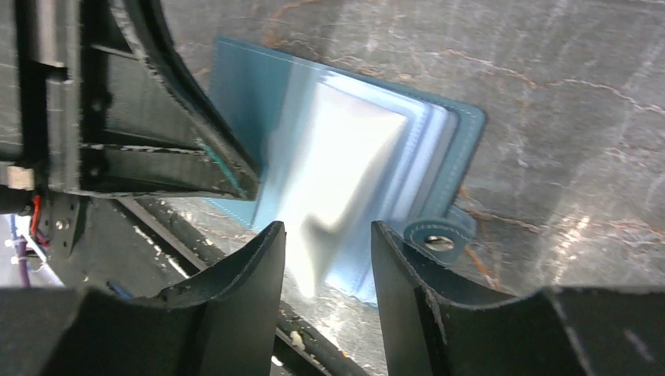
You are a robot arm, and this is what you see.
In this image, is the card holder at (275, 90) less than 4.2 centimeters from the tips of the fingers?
No

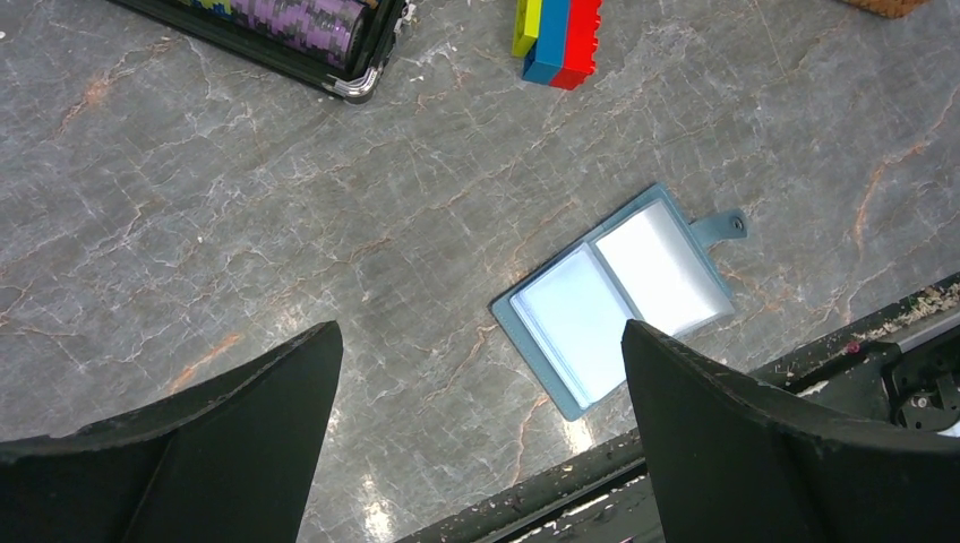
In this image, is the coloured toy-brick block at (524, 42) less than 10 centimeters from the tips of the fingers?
No

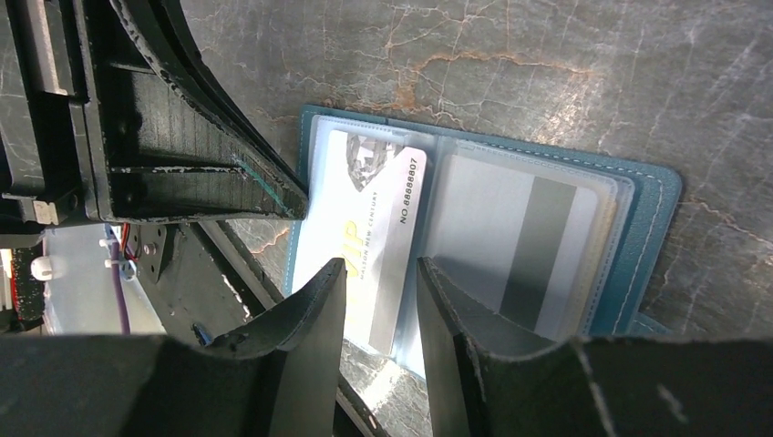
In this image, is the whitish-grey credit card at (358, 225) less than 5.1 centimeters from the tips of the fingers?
Yes

